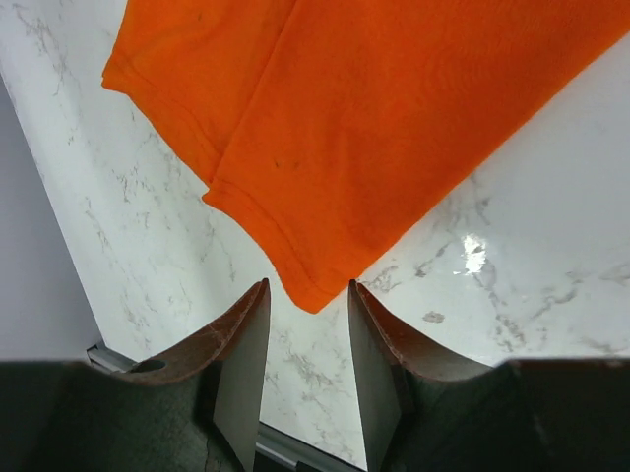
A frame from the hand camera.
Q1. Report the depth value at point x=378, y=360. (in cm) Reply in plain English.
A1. The depth of point x=378, y=360 is 8.4 centimeters.

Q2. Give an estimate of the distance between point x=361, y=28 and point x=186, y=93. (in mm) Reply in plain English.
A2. The vector from point x=361, y=28 to point x=186, y=93 has a length of 117 millimeters.

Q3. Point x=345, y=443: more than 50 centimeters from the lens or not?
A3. nope

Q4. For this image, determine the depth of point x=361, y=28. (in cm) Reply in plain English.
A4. Point x=361, y=28 sits 15.7 centimeters from the camera.

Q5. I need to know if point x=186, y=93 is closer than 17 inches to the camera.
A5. yep

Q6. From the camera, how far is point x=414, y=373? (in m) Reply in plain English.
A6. Seen from the camera, point x=414, y=373 lies at a depth of 0.065 meters.

